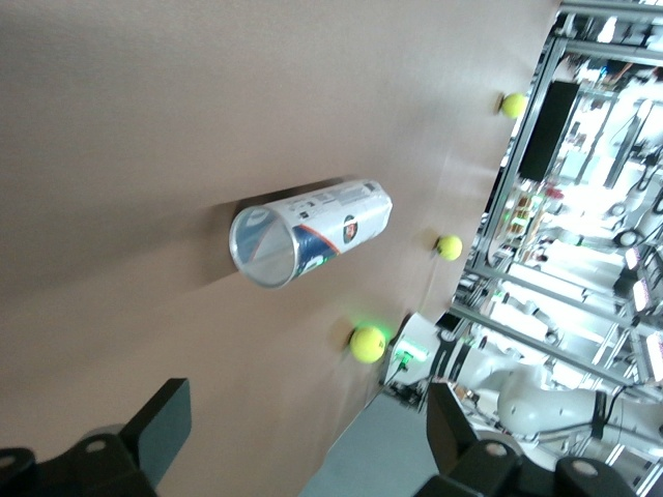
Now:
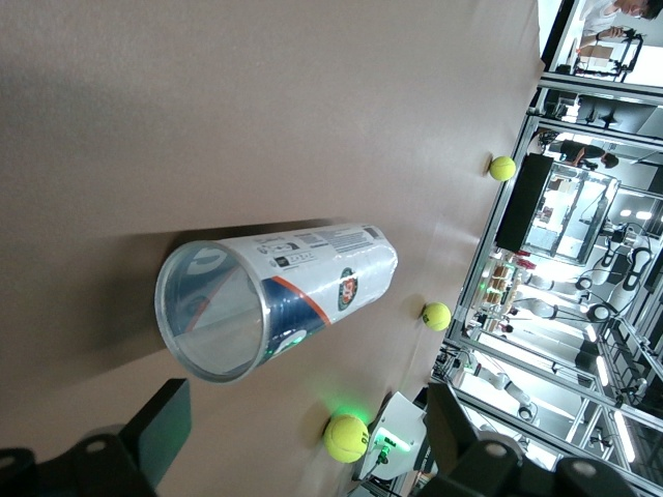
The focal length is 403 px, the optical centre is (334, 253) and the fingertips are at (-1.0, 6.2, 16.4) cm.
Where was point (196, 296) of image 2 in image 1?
[253, 239]
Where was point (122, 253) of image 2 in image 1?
[209, 216]
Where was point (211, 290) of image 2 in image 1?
[262, 234]
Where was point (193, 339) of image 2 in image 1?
[253, 264]
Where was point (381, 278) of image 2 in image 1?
[377, 219]
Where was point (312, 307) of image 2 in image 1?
[325, 242]
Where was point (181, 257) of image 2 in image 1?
[243, 216]
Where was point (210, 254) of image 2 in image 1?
[259, 212]
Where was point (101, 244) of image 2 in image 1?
[196, 213]
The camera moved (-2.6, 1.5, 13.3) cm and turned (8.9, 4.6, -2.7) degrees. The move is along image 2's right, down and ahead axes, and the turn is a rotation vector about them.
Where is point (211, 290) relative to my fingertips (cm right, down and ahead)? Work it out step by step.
In image 1: (262, 234)
Lens distortion: small
Corrected for the turn = (262, 234) rotated by (-8.9, -4.6, 2.7) degrees = (227, 293)
Parallax in x = 227 - 211 = 16 px
Pixels from centre = 227 - 334 = -107 px
Depth = (focal length * move right - pixels from centre * move ahead) / parallax = (403 * (-2.6) - (-107) * 13.3) / 16 = (-1047.8 - (-1423.1)) / 16 = 375.3 / 16 = 23.5 cm
Right of the camera = (x - centre x) * depth / focal length = (211 - 334) * 23.5 / 403 = -7.2 cm
Down from the camera = (y - centre y) * depth / focal length = (290 - 253) * 23.5 / 403 = 2.2 cm
From the fingertips = (right, down, depth) - fingertips = (-7.2, 2.2, 23.5) - (-1.0, 6.2, 16.4) = (-6.2, -4.0, 7.1) cm
Would closing now pinch that exact spot? no
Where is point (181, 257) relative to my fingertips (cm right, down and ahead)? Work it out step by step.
In image 1: (243, 216)
Lens distortion: small
Corrected for the turn = (243, 216) rotated by (-8.9, -4.6, 2.7) degrees = (209, 274)
Parallax in x = 209 - 181 = 28 px
Pixels from centre = 209 - 334 = -125 px
Depth = (focal length * move right - pixels from centre * move ahead) / parallax = (403 * (-2.6) - (-125) * 13.3) / 28 = (-1047.8 - (-1662.5)) / 28 = 614.7 / 28 = 22.0 cm
Right of the camera = (x - centre x) * depth / focal length = (181 - 334) * 22.0 / 403 = -8.4 cm
Down from the camera = (y - centre y) * depth / focal length = (257 - 253) * 22.0 / 403 = 0.2 cm
From the fingertips = (right, down, depth) - fingertips = (-8.4, 0.2, 22.0) - (-1.0, 6.2, 16.4) = (-7.4, -6.0, 5.6) cm
Would closing now pinch that exact spot? no
